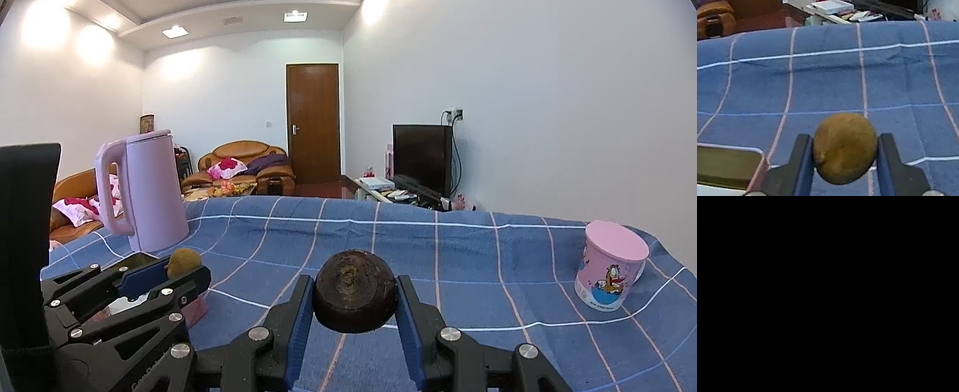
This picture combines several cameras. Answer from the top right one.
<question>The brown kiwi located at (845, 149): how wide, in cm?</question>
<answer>My estimate is 2.4 centimetres.</answer>
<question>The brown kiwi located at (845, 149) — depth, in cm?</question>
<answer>10.6 centimetres.</answer>
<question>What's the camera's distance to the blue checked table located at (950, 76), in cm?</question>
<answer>That's 34.7 centimetres.</answer>
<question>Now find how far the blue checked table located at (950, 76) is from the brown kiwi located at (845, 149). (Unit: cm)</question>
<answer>It comes to 27.4 centimetres.</answer>
